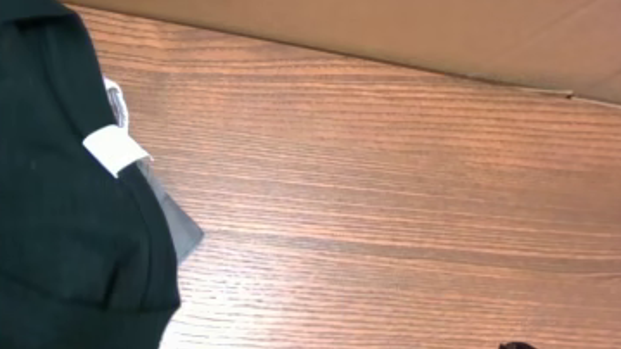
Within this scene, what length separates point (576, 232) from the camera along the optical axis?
0.557 meters

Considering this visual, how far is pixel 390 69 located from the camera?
1.709ft

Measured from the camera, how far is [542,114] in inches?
22.79

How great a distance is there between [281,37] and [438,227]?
209mm

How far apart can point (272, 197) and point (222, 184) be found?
0.137 ft

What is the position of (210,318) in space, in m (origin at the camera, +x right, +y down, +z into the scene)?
(-0.073, 0.104, 0.400)

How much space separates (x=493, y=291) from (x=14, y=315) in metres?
0.389

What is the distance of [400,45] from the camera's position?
49.7 centimetres

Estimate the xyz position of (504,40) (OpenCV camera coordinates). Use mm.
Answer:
(160, -113, 499)

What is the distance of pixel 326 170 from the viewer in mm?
469

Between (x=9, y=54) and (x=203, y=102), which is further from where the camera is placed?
(x=203, y=102)

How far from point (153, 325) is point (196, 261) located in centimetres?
12.5

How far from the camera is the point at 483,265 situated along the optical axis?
507 millimetres

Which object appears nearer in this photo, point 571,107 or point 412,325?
point 412,325

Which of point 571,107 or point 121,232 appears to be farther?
point 571,107

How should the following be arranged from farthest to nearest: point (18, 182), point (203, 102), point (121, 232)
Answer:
point (203, 102) → point (121, 232) → point (18, 182)

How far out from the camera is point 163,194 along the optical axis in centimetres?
31.4

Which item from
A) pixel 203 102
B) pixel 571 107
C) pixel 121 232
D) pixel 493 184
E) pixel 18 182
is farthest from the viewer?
pixel 571 107

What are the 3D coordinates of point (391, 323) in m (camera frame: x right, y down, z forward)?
(0.062, 0.117, 0.458)

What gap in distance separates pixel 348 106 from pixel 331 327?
7.27 inches

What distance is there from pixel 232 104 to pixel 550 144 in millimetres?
315

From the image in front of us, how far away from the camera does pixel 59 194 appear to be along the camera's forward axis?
25.6cm

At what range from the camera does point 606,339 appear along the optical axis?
53.8 cm
